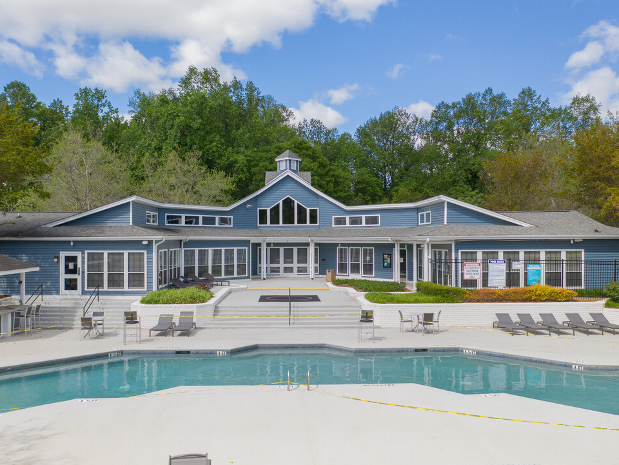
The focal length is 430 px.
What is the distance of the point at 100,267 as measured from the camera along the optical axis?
2154cm

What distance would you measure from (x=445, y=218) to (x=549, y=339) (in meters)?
9.57

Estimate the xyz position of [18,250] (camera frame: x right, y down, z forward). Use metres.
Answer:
(-14.86, 0.94, 21.41)

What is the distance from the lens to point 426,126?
63.5 m

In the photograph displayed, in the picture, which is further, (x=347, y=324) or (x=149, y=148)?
(x=149, y=148)

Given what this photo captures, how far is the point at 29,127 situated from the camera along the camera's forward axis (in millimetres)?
20786

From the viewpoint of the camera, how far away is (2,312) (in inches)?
621

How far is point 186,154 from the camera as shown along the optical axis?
147 feet

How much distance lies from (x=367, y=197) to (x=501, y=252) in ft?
119

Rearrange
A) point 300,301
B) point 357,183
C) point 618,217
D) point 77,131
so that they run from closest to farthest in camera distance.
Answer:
point 300,301
point 618,217
point 77,131
point 357,183

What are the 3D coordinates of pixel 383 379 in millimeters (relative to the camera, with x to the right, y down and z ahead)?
(2058, 4109, 12101)

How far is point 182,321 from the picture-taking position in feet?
56.0

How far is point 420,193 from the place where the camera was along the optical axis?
55.3 meters

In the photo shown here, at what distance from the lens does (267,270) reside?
3085 cm

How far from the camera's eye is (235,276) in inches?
1113

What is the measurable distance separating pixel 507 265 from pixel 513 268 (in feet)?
1.13

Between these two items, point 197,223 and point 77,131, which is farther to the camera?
point 77,131

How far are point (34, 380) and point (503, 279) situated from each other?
1912 centimetres

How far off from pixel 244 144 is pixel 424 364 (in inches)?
1645

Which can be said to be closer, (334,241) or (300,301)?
(300,301)

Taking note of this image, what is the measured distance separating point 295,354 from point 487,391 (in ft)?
19.4

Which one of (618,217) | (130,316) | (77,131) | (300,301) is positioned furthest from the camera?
(77,131)

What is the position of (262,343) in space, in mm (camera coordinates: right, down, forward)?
(-1638, 3855, 14913)
